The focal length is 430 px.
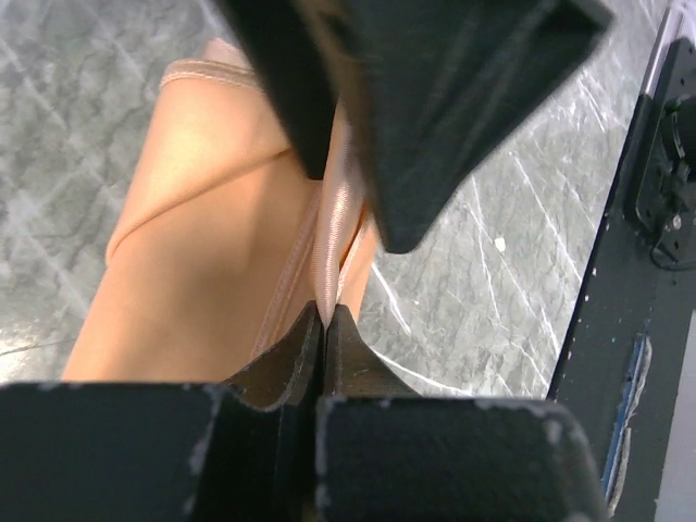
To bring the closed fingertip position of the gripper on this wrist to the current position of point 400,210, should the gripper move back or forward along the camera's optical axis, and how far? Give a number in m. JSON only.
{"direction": "back", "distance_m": 0.033}

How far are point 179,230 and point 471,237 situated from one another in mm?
152

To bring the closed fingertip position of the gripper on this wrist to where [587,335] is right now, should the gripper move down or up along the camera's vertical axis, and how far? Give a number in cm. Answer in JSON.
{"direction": "down", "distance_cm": 2.8}

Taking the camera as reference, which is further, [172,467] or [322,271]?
[322,271]

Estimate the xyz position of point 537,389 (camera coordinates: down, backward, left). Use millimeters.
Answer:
(73, -245, -111)

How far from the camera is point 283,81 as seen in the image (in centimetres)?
13.5

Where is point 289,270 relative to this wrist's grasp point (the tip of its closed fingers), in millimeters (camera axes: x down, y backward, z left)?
(-15, -20, 17)

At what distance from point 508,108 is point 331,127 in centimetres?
6.7

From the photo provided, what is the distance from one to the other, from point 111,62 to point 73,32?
1.5cm

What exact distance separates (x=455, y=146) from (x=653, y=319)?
0.278 metres

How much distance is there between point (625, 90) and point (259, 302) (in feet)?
1.103

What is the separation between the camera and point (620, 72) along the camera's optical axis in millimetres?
328

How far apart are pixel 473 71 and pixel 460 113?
1.1cm

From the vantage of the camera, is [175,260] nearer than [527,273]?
Yes

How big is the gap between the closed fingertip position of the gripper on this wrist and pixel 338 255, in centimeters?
2.6

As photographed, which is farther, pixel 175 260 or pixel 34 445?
pixel 175 260

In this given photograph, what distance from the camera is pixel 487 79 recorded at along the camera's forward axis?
0.096 metres

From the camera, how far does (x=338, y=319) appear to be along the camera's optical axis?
12.5 centimetres

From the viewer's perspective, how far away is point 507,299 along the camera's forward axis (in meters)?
0.242

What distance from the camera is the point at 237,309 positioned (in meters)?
0.162

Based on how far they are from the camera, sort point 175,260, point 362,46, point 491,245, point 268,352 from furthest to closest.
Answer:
1. point 491,245
2. point 175,260
3. point 268,352
4. point 362,46

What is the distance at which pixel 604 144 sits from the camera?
306mm

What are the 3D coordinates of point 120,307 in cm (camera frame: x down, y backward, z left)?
(1.5, -14.4, 7.7)

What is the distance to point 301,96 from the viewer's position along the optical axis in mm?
141

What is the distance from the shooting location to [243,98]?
0.157 m

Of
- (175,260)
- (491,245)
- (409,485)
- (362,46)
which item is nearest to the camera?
(409,485)

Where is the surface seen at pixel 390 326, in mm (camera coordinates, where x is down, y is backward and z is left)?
(30, -204, -21)
